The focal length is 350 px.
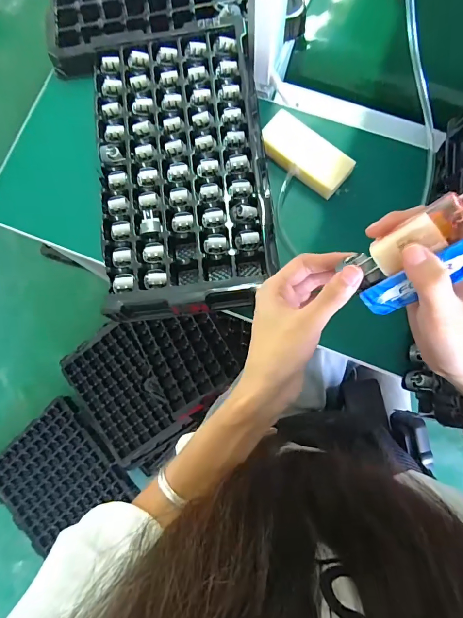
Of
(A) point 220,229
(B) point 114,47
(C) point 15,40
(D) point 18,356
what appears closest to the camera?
(A) point 220,229

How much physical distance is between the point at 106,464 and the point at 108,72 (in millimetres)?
996

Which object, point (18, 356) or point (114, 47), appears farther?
point (18, 356)

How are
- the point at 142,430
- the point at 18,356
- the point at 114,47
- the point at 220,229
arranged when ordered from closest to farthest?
the point at 220,229 < the point at 114,47 < the point at 142,430 < the point at 18,356

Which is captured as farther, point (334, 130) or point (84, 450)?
point (84, 450)

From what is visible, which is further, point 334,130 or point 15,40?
point 15,40

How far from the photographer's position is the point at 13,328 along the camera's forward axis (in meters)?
1.192

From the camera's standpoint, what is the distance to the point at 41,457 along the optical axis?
1.097 meters

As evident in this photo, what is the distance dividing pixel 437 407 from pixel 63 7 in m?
0.705

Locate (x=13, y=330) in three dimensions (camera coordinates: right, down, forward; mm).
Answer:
(-733, 71, 1190)

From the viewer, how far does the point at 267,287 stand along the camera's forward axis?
27.9 centimetres

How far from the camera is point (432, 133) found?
45.6 centimetres

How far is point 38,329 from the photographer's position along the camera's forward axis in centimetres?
117.1

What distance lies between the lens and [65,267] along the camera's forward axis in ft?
3.927

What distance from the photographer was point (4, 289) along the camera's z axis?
122.3cm

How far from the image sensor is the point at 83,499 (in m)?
1.066

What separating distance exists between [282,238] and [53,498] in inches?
43.95

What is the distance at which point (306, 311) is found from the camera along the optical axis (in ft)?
0.832

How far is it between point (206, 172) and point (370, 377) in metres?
0.386

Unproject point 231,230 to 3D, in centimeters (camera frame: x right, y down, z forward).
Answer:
(0.0, -9.1, 40.7)

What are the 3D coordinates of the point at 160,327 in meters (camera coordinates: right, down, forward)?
(-0.184, 0.047, 0.921)

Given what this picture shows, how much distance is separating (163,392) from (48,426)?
481 mm

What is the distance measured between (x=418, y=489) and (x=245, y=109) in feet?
1.490
